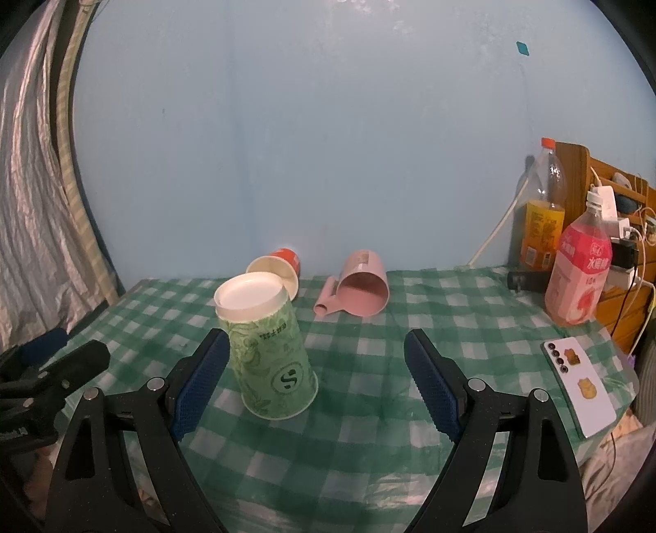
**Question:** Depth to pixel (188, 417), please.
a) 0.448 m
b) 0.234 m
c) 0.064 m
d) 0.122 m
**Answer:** c)

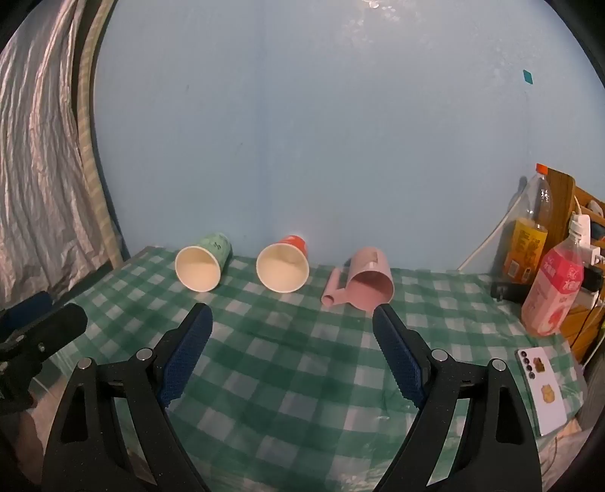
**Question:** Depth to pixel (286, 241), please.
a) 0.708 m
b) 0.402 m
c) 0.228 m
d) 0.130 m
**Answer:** b)

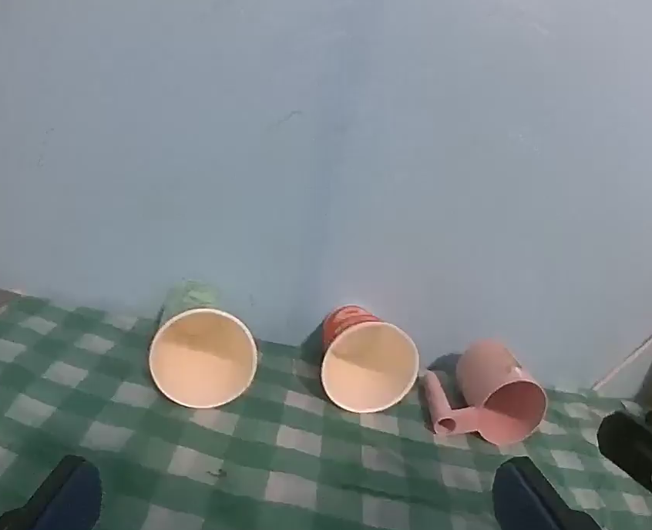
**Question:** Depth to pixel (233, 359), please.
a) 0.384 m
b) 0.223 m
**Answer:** a)

